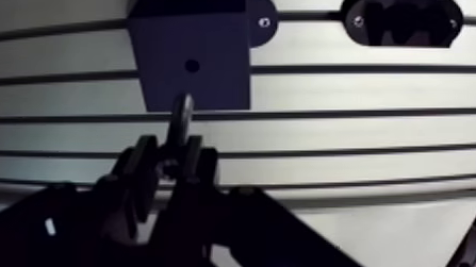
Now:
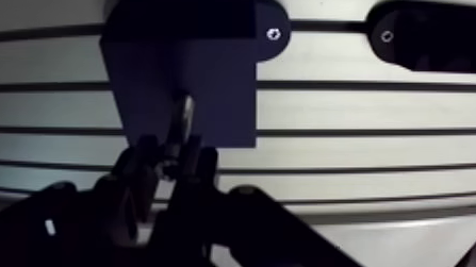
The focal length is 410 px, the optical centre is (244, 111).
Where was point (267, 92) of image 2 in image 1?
[260, 76]
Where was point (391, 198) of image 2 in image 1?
[382, 182]
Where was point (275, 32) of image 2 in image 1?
[265, 21]
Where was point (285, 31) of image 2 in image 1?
[274, 20]
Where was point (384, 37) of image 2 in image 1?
[357, 23]
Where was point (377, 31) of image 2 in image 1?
[349, 17]
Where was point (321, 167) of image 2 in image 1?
[314, 150]
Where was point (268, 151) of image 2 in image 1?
[266, 134]
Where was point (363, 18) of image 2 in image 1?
[338, 8]
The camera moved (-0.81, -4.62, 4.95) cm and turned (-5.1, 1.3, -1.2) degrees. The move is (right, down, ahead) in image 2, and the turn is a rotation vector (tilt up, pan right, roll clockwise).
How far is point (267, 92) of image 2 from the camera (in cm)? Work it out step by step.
In image 1: (260, 76)
Lens distortion: small
Without the rotation = (260, 76) rotated by (5.1, -1.3, 1.2) degrees = (252, 39)
Shift in y = 39 - 92 = -53 px
Pixels from centre = 39 - 111 = -72 px
Depth = (focal length * move down - pixels from centre * move ahead) / shift = (410 * (-4.62) - (-72) * 4.95) / (-53) = (-1894.2 - (-356.4)) / (-53) = -1537.8 / (-53) = 29.0 cm
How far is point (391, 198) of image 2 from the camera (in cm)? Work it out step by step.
In image 1: (382, 182)
Lens distortion: too large to triangulate
Estimated depth ~ 39.5 cm
